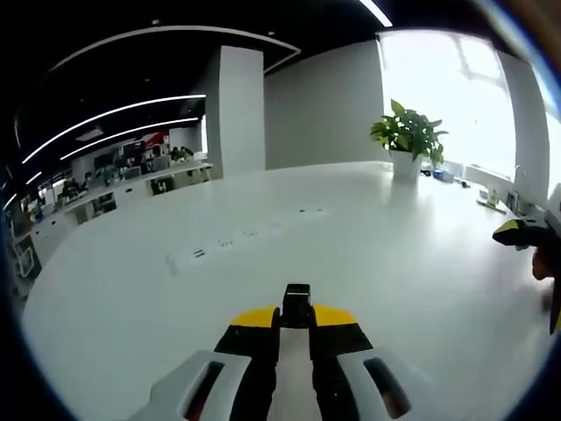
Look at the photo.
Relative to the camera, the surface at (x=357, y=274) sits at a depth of 186 mm.
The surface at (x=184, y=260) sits 215 mm from the camera.
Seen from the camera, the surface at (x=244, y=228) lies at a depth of 304 mm.
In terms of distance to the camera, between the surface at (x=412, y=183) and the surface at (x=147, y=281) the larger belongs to the surface at (x=412, y=183).
